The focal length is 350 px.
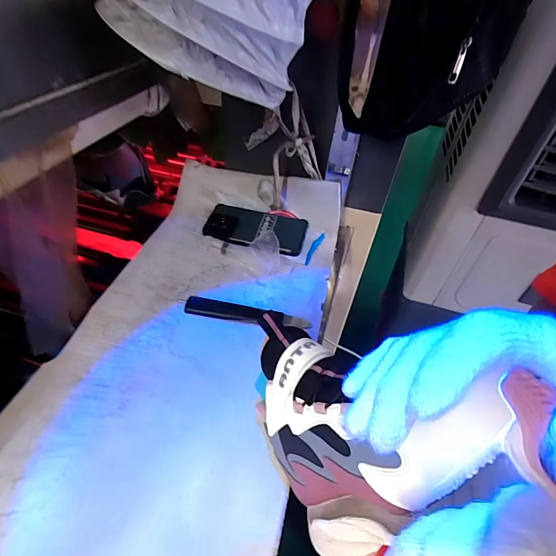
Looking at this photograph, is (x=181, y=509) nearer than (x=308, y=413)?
No

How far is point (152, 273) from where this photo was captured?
0.510m

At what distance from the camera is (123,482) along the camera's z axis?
1.071ft

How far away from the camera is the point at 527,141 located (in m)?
0.556

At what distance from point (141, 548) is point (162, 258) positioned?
35.9 cm

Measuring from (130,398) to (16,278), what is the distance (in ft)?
0.565

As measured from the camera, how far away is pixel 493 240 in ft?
2.292

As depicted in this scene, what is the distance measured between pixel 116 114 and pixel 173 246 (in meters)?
0.205

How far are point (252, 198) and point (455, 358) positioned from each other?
51.0cm

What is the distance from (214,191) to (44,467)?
1.506ft

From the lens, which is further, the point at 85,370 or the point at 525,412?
the point at 85,370

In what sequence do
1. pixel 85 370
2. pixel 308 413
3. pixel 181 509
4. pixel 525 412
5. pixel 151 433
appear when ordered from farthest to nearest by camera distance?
1. pixel 85 370
2. pixel 151 433
3. pixel 181 509
4. pixel 308 413
5. pixel 525 412

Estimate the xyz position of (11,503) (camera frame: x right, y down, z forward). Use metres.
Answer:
(-0.234, 0.197, 0.304)

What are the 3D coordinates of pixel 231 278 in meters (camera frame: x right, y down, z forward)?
(-0.070, 0.001, 0.520)

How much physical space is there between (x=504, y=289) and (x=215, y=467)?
0.730 metres

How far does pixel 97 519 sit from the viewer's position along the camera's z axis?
304 mm

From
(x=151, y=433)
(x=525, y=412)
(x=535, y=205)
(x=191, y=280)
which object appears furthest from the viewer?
(x=535, y=205)

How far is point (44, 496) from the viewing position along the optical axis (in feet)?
1.013

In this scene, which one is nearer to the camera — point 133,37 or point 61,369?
point 133,37

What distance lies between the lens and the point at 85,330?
43.3 cm

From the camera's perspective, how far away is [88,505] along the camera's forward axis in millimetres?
310

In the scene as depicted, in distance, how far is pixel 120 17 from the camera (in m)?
0.310

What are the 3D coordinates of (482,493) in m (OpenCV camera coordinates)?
(0.086, 0.091, 0.147)
